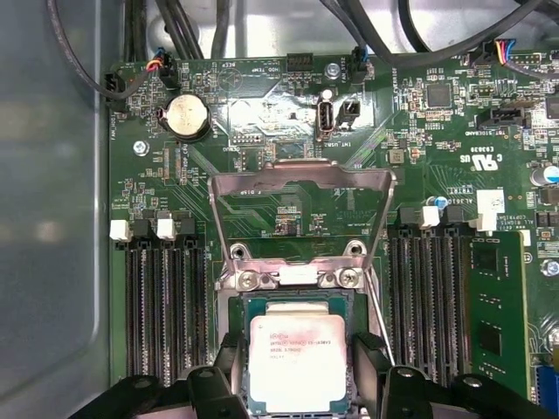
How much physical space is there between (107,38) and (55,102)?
6.0 centimetres

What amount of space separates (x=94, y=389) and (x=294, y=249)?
110 mm

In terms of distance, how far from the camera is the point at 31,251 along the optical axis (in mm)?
119

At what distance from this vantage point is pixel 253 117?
6.67 inches

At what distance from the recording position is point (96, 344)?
0.512 feet

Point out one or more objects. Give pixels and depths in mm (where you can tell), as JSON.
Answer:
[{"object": "green motherboard", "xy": [263, 131], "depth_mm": 169}, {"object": "cpu cover", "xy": [301, 173]}]

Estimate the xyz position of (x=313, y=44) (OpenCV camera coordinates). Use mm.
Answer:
(19, -91, 184)

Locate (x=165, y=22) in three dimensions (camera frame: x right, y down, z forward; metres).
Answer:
(-0.060, -0.102, 0.183)

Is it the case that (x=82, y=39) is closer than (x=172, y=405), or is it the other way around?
(x=172, y=405)

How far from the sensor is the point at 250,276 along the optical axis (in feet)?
0.52

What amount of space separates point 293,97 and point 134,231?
9.7 cm

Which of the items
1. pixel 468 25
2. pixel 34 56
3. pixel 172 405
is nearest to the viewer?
pixel 172 405

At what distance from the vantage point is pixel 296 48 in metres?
0.18

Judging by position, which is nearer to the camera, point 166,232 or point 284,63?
point 166,232

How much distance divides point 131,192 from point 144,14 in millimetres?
102

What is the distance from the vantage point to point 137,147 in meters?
0.17

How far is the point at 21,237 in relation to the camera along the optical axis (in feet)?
0.38

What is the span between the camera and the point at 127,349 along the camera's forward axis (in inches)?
6.38
